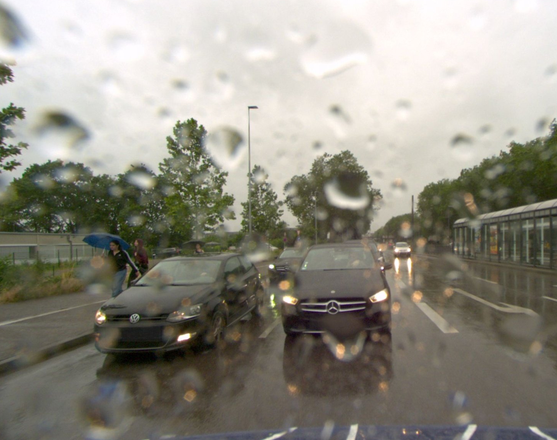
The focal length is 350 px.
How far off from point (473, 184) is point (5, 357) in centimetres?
7000

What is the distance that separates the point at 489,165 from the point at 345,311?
62.5m

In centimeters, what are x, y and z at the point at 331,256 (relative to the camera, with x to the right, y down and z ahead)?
(109, 72, 682)

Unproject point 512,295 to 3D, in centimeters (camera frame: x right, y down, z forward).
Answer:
(652, 206, 846)

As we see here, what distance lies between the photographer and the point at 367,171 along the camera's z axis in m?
65.0

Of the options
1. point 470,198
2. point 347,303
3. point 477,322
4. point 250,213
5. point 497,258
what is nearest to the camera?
point 347,303

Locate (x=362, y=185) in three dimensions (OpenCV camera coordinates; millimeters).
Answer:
(15720, -6221, 62833)

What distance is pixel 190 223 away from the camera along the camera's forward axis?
76.0 ft

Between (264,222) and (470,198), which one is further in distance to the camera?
(470,198)

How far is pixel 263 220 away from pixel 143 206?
34.8 metres

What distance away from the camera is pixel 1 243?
151ft

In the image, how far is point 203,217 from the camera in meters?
21.7

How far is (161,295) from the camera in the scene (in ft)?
19.1

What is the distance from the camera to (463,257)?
24.6 meters

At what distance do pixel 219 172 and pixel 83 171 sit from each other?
54872 millimetres

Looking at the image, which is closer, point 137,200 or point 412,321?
point 412,321

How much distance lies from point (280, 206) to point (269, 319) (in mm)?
27043

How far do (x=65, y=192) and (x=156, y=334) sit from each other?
226 ft

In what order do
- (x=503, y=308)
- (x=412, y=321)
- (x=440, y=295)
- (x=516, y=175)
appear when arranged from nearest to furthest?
1. (x=412, y=321)
2. (x=503, y=308)
3. (x=440, y=295)
4. (x=516, y=175)

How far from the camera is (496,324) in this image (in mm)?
5781

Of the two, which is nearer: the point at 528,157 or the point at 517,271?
the point at 517,271

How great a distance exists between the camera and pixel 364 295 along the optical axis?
5014mm

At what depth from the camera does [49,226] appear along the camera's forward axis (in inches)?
2758
